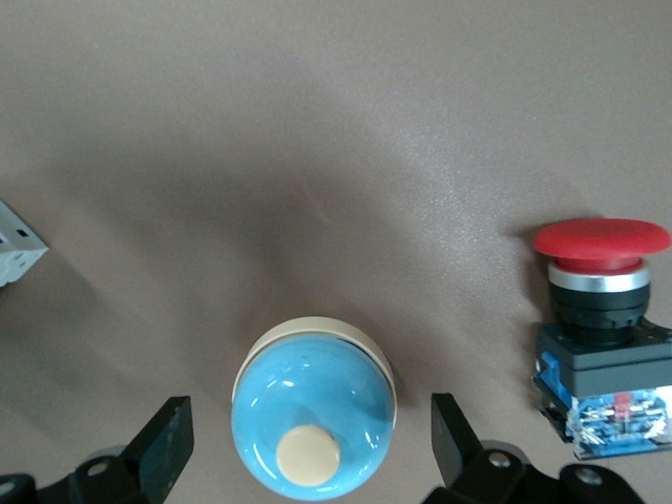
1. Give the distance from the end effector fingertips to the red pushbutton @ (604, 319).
Close to 109 mm.
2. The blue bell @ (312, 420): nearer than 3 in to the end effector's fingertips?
Yep.
